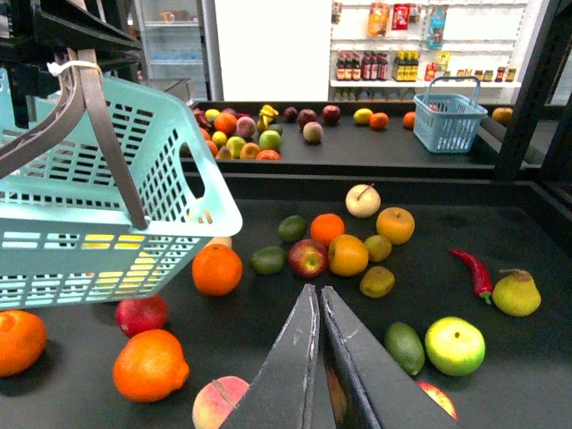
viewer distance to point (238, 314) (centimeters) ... 64.4
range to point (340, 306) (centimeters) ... 8.7
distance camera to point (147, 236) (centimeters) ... 35.2
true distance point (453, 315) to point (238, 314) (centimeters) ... 38.7
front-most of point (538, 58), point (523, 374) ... point (523, 374)
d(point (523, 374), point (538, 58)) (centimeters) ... 71.5
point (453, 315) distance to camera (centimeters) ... 63.5
